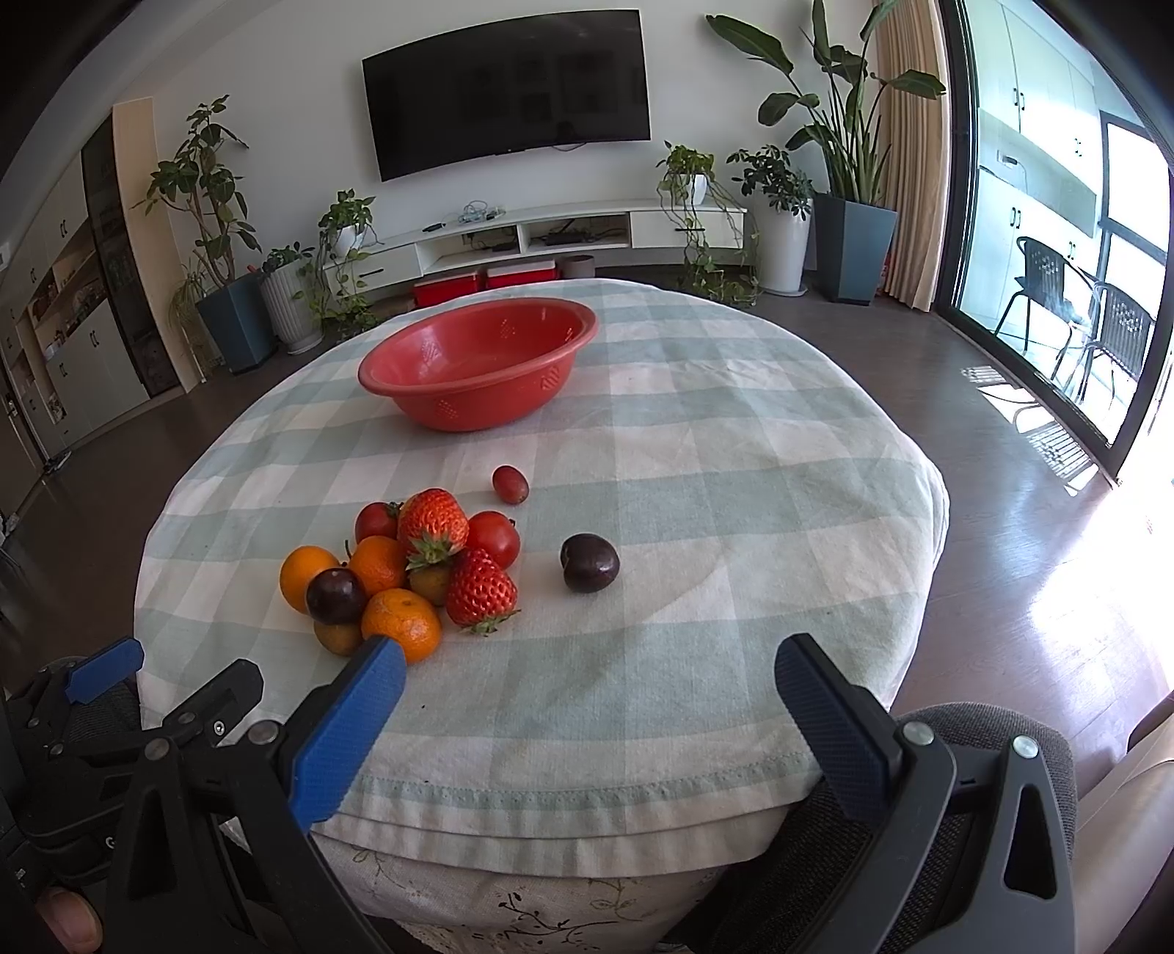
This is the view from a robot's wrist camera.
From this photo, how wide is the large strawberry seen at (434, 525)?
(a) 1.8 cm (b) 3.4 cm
b
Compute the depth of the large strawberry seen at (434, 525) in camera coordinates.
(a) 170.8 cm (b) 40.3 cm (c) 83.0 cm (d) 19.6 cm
d
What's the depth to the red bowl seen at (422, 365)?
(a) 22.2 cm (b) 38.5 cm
b
